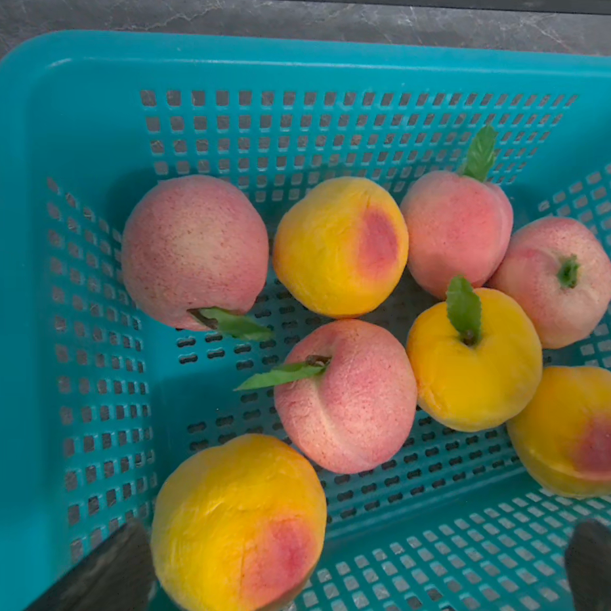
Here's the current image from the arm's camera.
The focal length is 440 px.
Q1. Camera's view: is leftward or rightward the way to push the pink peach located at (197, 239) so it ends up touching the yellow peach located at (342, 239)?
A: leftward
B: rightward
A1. B: rightward

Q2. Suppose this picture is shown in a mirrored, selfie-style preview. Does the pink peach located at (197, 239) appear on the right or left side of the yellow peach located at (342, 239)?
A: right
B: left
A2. A: right

